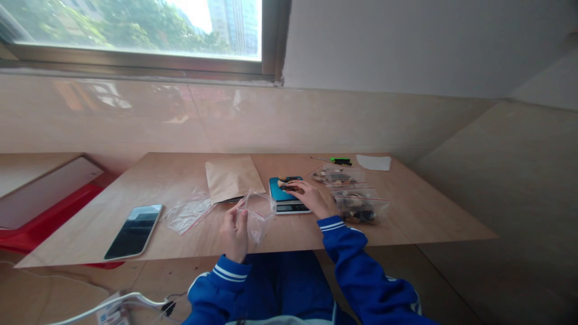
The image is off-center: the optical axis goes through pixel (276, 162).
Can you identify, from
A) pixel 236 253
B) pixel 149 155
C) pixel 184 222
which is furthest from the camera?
pixel 149 155

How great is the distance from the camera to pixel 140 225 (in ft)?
1.260

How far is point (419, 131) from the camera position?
2.236 feet

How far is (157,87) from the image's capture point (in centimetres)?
238.8

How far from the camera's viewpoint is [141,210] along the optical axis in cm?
41.9

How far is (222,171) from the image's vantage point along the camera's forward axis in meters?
0.531

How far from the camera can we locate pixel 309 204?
371 millimetres

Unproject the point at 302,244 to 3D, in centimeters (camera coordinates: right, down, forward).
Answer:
(6.8, 28.2, 37.5)

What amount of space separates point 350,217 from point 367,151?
0.524 meters

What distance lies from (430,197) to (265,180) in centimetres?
61.7

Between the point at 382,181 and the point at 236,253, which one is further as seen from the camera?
the point at 382,181

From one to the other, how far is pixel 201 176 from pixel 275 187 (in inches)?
12.05

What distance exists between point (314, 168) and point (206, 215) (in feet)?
1.541

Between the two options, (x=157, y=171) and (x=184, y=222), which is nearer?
(x=184, y=222)

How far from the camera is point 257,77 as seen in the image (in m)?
0.474

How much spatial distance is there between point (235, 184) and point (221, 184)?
4.6 centimetres

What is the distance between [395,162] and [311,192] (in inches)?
23.95

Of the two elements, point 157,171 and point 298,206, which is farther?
point 157,171

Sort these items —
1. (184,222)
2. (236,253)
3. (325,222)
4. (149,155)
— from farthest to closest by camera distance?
(149,155) > (184,222) > (325,222) > (236,253)

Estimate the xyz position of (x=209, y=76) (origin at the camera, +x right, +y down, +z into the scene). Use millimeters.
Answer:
(-212, -367, 458)

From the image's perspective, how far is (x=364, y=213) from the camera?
1.399ft

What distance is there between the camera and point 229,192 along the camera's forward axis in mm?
462

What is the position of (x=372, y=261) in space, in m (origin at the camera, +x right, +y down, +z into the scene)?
(0.182, 0.247, 0.273)
